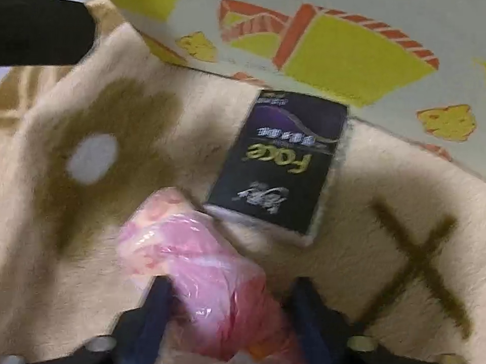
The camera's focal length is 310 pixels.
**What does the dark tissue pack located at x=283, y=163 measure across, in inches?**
About 1.6in across.

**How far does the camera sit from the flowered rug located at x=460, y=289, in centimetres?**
9.0cm, roughly.

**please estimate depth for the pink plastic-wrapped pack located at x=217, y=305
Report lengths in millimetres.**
98mm or so.

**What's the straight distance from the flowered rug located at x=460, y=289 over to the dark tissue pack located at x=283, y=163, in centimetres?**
My estimate is 8.5cm.

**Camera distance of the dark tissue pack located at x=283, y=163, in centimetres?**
It's roughly 11.7cm from the lens.

